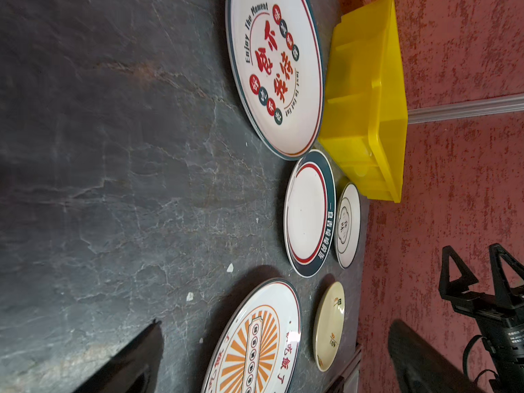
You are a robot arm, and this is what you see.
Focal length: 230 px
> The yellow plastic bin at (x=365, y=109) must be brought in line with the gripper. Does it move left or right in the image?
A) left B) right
A
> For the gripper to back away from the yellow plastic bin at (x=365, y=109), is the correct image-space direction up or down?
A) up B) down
B
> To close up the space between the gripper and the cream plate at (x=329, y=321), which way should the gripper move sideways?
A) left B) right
B
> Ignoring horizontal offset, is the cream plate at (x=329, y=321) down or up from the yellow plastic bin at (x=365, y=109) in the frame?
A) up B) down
B
